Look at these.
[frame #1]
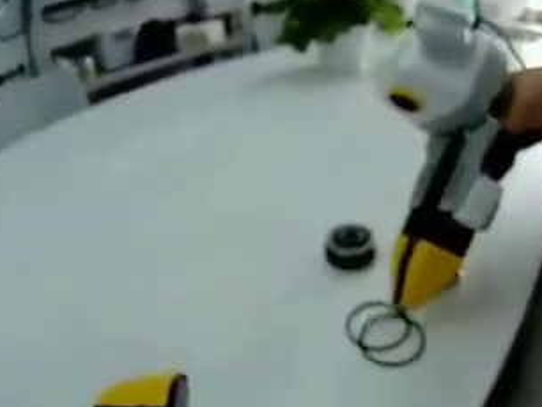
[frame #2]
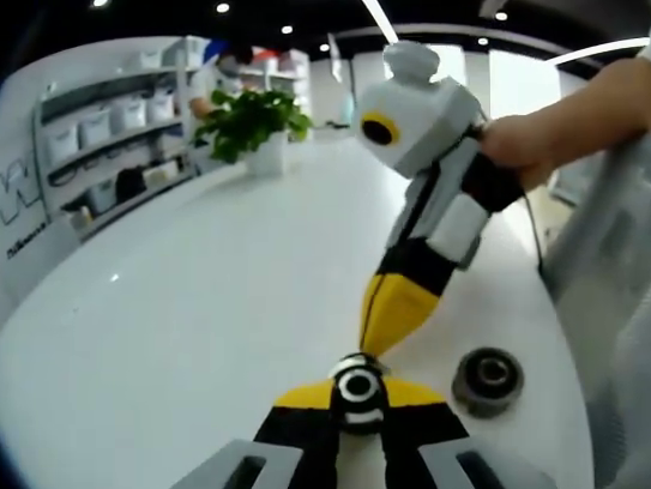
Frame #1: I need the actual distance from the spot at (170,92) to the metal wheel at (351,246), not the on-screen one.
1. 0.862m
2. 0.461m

1

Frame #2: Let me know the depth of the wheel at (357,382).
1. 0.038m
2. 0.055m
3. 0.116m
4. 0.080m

3

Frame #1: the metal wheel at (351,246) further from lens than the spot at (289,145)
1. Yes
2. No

2

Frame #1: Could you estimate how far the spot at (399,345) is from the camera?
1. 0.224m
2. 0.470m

1

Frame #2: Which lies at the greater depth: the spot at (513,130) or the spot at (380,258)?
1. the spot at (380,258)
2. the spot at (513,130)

1

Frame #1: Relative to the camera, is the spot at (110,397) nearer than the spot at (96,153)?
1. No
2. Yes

2

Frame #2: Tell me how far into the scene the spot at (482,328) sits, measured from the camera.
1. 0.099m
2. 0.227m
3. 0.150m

3

